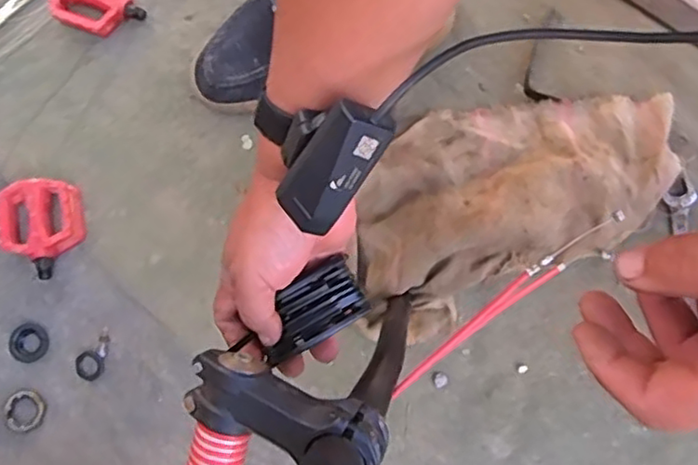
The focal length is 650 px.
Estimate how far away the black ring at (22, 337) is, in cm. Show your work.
Edge pixels: (28, 321), (28, 363)
True span ≈ 4.0 cm
Span in the image = 363 - 321 = 42 px
Distance = focal length × true span / span in the image = 650 × 4.0 / 42 = 61.9 cm
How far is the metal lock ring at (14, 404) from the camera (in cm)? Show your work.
Edge pixels: (25, 388), (25, 433)
True span ≈ 4.1 cm
Span in the image = 433 - 388 = 45 px
Distance = focal length × true span / span in the image = 650 × 4.1 / 45 = 59.2 cm
